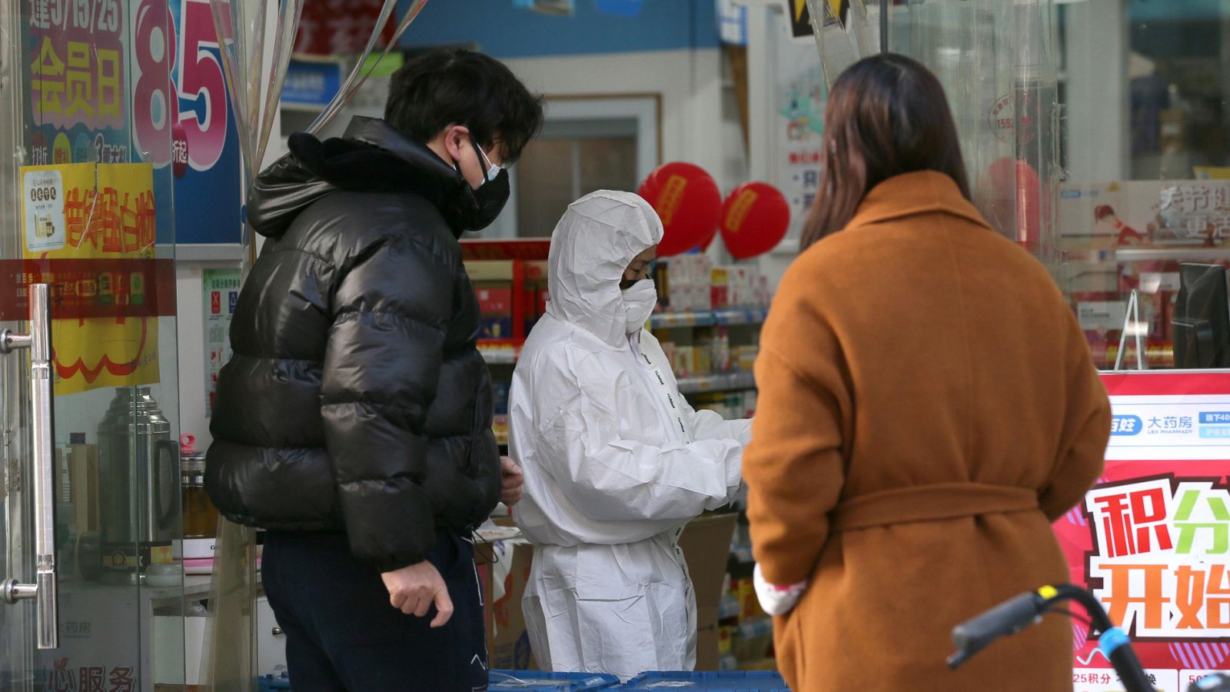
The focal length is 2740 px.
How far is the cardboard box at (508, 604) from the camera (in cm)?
870.3
